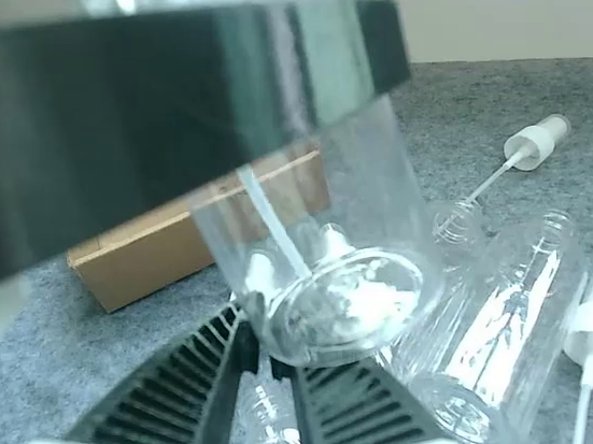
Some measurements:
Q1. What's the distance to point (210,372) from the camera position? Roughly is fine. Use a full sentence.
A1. The camera sees point (210,372) at a depth of 4 in.

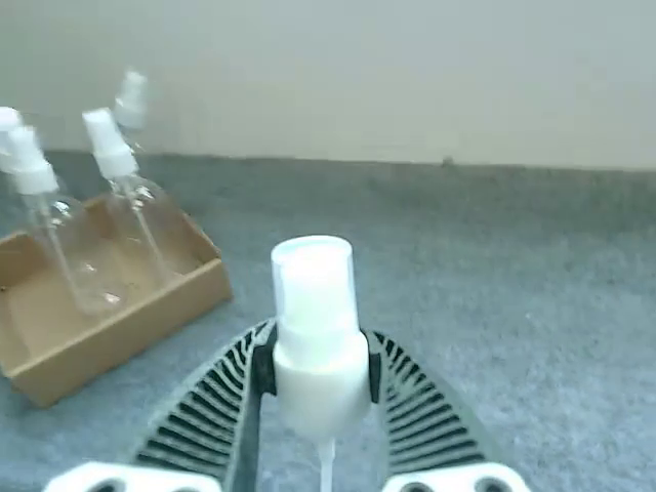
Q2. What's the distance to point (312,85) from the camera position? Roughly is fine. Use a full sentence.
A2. The camera sees point (312,85) at a depth of 18 in.

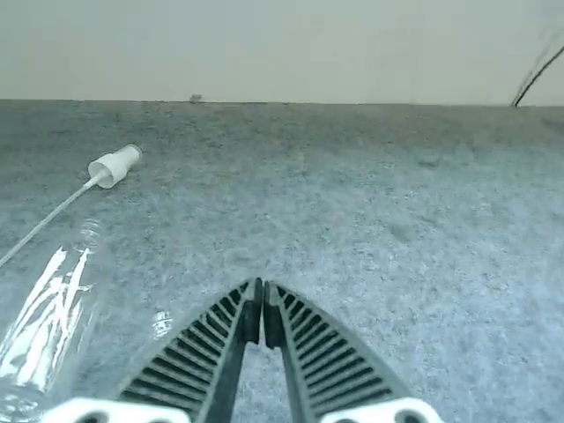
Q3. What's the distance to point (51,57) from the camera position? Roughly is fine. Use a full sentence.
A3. The camera sees point (51,57) at a depth of 15 in.

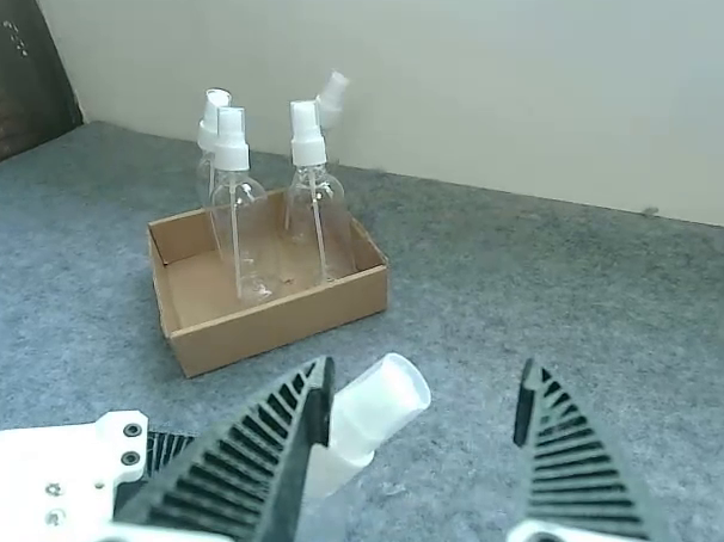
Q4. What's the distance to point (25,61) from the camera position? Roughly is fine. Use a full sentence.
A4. The camera sees point (25,61) at a depth of 26 in.

